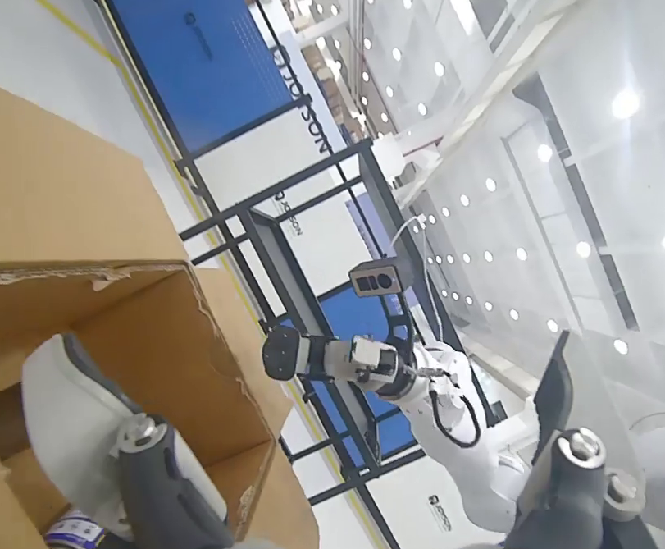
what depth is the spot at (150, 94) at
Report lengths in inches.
129 inches

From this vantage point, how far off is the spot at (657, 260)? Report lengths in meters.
4.41 meters

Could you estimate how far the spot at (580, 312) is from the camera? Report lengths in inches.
211 inches

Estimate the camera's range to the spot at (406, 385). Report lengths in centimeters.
44 centimeters

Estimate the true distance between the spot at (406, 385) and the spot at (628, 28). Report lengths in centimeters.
528 centimeters

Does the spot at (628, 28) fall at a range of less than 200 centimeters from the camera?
no

